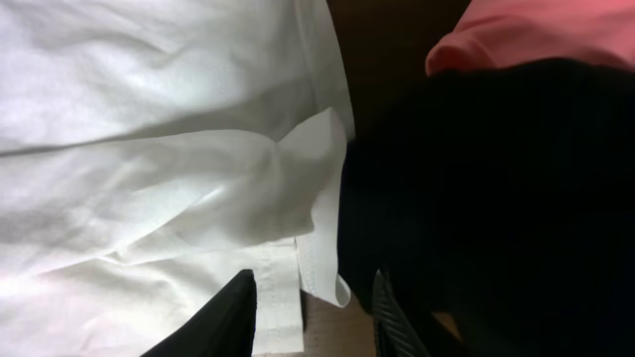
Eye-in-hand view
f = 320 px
Which side of the image is free of the cloth seen at (510, 33), left or right? Answer: left
Is less or more of the cloth seen at (510, 33) found on the photo's right half than on its left half? Answer: more
